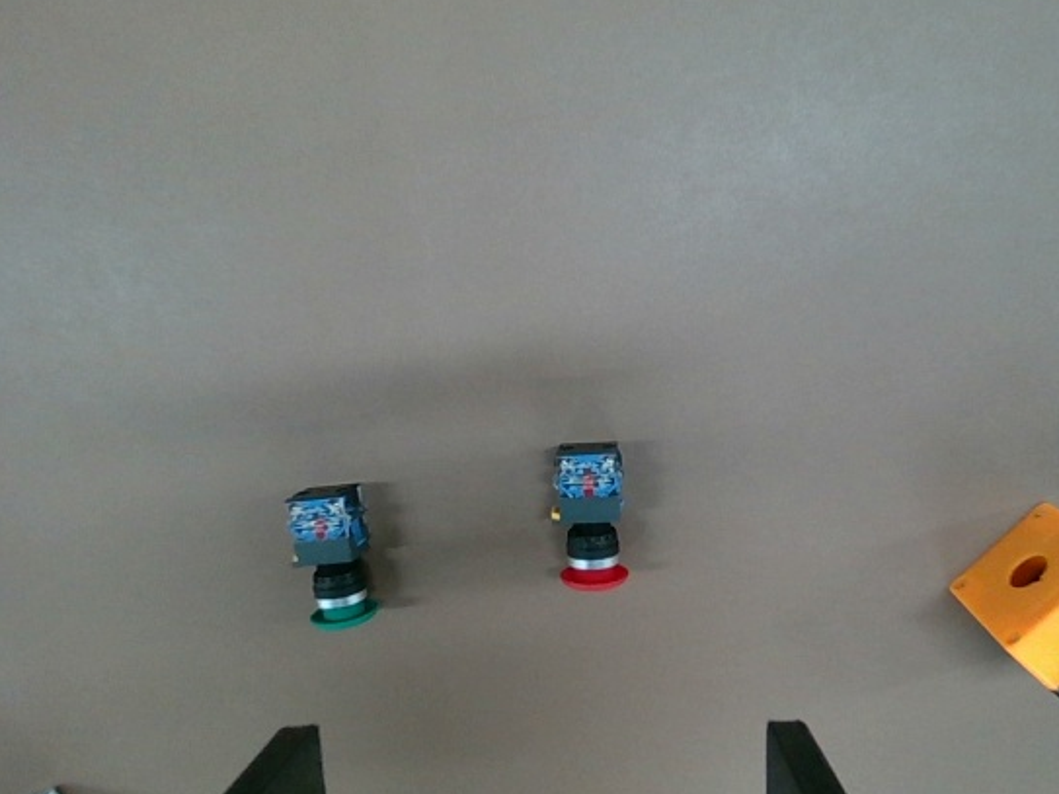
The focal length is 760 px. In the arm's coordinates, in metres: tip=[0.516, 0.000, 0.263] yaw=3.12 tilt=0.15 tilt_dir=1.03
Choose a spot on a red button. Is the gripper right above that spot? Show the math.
Red button: pixel (591, 506)
Where the gripper would land: (604, 461)
Gap right in the image ≈ -0.006 m
Gap up in the image ≈ -0.024 m
Image right, in the arm's axes = (cos(yaw), sin(yaw)) = (cos(3.12), sin(3.12)) = (-1.000, 0.022)
Image up, in the arm's axes = (-sin(yaw), cos(yaw)) = (-0.022, -1.000)
Move = gap right * image right + gap up * image up = -0.006 * (-1.000, 0.022) + (-0.024) * (-0.022, -1.000) = (0.007, 0.024) m
New position = tip + move = (0.516, 0.000) + (0.007, 0.024) = (0.523, 0.024) m
Length of the move = sqrt(0.007^2 + 0.024^2) = 0.025 m
Lined up (within 0.02 m)? 0.025 >= 0.02, so no
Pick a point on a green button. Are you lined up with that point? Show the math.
Green button: pixel (332, 556)
Where the gripper would land: (604, 461)
Gap right in the image ≈ -0.151 m
Gap up in the image ≈ -0.054 m
Image right, in the arm's axes = (cos(yaw), sin(yaw)) = (cos(3.12), sin(3.12)) = (-1.000, 0.022)
Image up, in the arm's axes = (-sin(yaw), cos(yaw)) = (-0.022, -1.000)
Move = gap right * image right + gap up * image up = -0.151 * (-1.000, 0.022) + (-0.054) * (-0.022, -1.000) = (0.152, 0.051) m
New position = tip + move = (0.516, 0.000) + (0.152, 0.051) = (0.668, 0.051) m
Length of the move = sqrt(0.152^2 + 0.051^2) = 0.160 m
Lined up (within 0.02 m)? 0.160 >= 0.02, so no
